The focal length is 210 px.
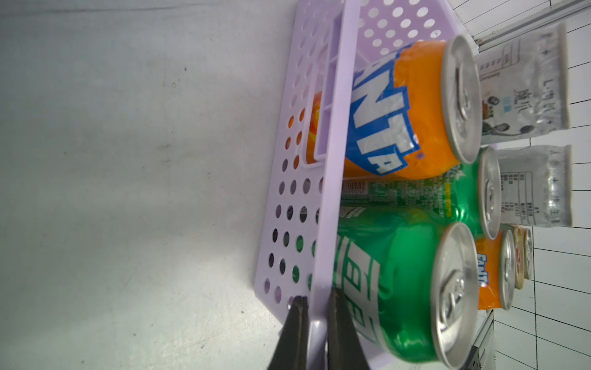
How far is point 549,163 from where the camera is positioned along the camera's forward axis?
0.158m

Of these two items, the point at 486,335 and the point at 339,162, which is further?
the point at 486,335

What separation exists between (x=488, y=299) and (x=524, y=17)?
2.262 feet

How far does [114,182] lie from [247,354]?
0.437ft

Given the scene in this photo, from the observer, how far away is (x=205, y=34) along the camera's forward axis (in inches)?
5.16

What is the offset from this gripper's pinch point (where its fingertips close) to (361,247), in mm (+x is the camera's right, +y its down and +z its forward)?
(25, -24, 1)

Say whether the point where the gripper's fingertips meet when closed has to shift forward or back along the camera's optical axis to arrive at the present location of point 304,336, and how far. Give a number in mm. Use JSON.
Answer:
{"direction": "back", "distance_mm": 24}

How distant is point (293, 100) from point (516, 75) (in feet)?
0.513

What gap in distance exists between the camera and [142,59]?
111 millimetres

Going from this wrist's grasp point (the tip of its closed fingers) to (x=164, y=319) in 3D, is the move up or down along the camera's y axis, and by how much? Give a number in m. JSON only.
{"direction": "down", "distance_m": 0.020}

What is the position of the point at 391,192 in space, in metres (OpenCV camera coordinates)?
(0.058, 0.004, 0.142)

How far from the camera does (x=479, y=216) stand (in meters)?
0.126

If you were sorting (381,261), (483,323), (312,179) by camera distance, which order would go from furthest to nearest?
(483,323)
(312,179)
(381,261)

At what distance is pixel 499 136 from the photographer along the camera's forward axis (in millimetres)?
168

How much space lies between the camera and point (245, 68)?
147 millimetres

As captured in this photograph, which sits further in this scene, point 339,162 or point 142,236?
point 142,236

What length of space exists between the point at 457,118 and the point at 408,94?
2.6 centimetres

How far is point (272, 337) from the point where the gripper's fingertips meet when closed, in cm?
9.1

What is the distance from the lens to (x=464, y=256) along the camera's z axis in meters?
0.097

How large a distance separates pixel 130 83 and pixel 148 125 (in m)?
0.021

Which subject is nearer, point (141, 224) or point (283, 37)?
point (141, 224)

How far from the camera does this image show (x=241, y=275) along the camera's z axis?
14.5 cm

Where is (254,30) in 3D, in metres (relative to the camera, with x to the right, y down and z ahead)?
(-0.037, -0.106, 0.151)

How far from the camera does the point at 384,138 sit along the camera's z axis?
10.1cm

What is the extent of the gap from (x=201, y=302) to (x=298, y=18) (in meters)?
0.206

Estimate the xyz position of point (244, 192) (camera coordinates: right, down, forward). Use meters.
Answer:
(-0.043, 0.004, 0.147)

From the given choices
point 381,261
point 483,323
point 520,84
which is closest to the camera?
point 381,261
